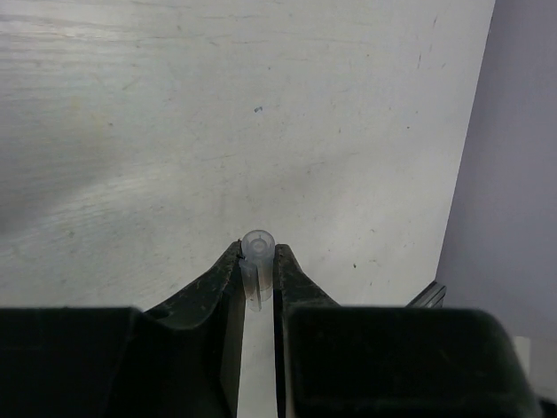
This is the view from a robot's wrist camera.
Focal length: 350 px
1. camera to the spot at (202, 139) distance pls
[A] 41 cm
[B] 21 cm
B
2. In this picture, how far from the camera is the spot at (361, 53)?
[A] 83 cm
[B] 29 cm
[C] 49 cm
B
3. Can you tell how far the spot at (212, 309) is from the camera?
[A] 8 cm
[B] 23 cm
[C] 39 cm
[D] 13 cm
A
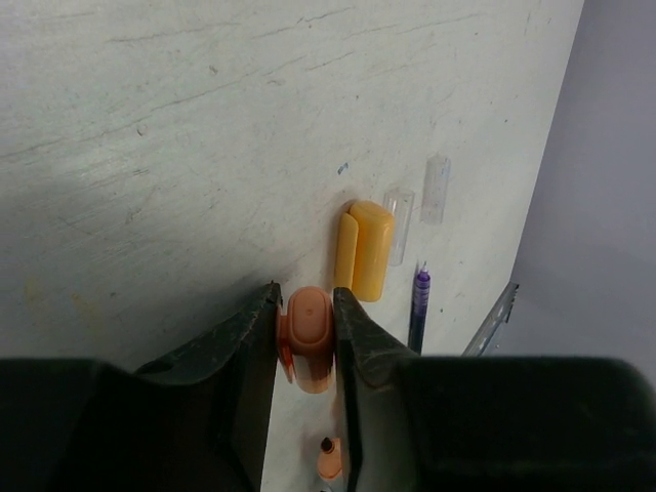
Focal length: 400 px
4. camera to the spot at (218, 142) distance pls
[A] 3 cm
[B] 11 cm
[C] 5 cm
B
5. In this picture, how far from the camera is the spot at (500, 170)?
[A] 36 cm
[B] 17 cm
A
6. Can you tell how far the spot at (463, 180) is from the camera?
[A] 20 cm
[B] 29 cm
B
